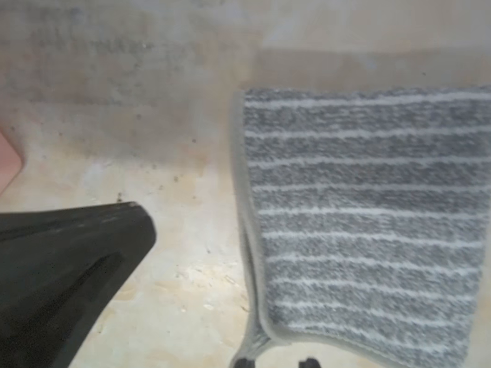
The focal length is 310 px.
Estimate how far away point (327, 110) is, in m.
0.148
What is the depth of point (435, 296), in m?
0.162
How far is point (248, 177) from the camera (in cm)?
16.3
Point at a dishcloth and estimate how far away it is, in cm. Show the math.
Pixel: (368, 223)
Edges: (340, 344), (370, 93)
Span in the image = sqrt((370 - 340)^2 + (344 - 93)^2) = 253 px
Physical span ≈ 13.2 cm
Distance = focal length * physical span / span in the image = 310 * 13.2 / 253 = 16.2 cm
